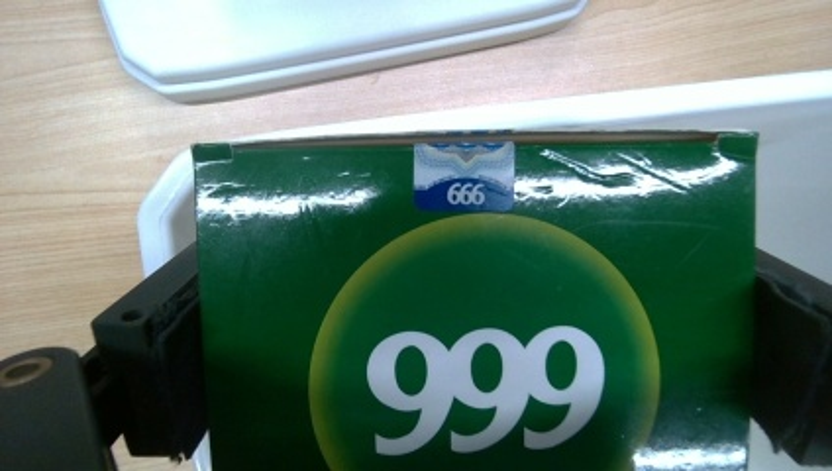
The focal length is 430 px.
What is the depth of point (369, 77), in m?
0.227
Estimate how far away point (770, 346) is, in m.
0.068
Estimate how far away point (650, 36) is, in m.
0.243
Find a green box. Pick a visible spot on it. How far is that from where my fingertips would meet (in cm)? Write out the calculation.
Where the fingertips would meet: pixel (452, 264), depth: about 11.4 cm
Green box: pixel (475, 289), depth: about 6.6 cm
Ahead = object depth - fingertip depth = 6.6 - 11.4 = -4.8 cm
Right of the fingertips: about 0.0 cm
Down from the fingertips: about 0.1 cm
Straight-line distance = sqrt(ahead^2 + right^2 + down^2) = sqrt((-4.8)^2 + 0.0^2 + 0.1^2) = 4.8 cm
